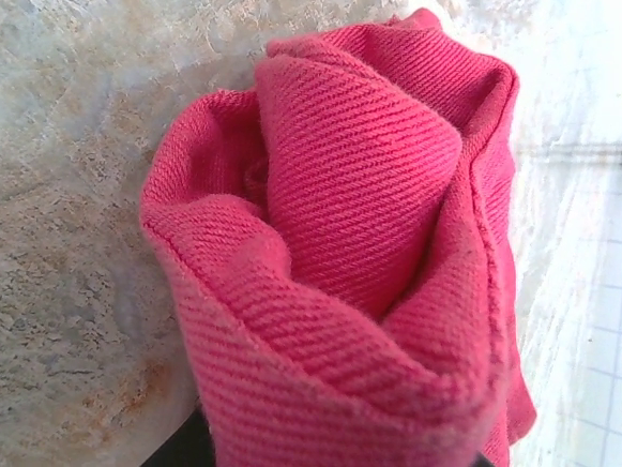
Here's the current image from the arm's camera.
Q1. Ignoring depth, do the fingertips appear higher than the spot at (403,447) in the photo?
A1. Yes.

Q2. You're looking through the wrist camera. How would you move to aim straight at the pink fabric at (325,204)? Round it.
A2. Right 0 cm; up 4 cm.

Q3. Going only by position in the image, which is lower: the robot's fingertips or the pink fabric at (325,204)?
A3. The robot's fingertips.

